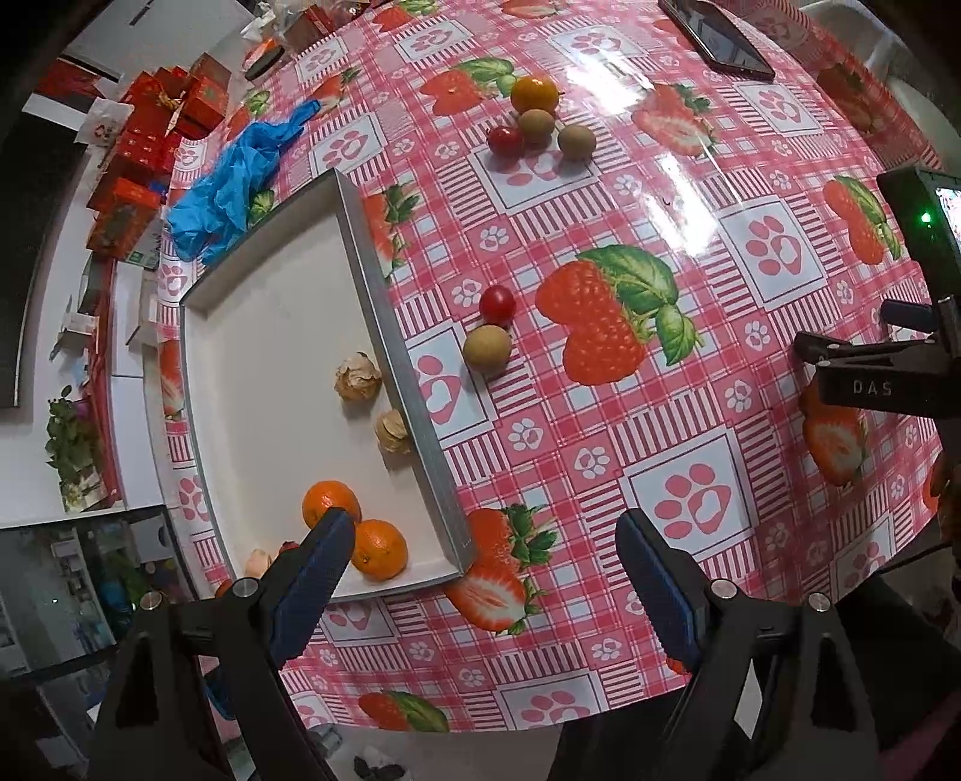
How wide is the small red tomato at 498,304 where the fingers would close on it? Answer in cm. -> 2.1
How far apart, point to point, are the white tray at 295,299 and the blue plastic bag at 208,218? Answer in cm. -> 19.0
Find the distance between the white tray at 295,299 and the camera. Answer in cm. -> 25.5
